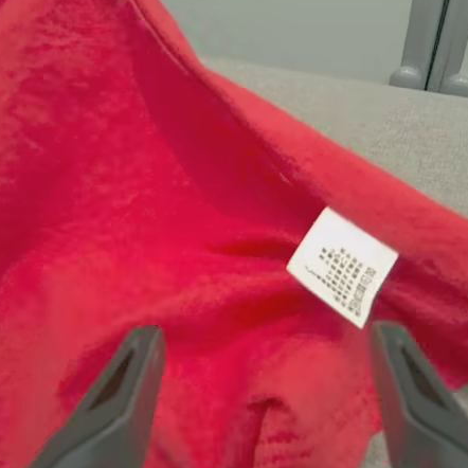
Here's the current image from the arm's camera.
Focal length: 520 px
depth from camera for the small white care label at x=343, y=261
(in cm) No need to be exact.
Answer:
Looks like 15 centimetres.
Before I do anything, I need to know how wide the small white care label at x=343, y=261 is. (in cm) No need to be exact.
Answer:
3 centimetres, roughly.
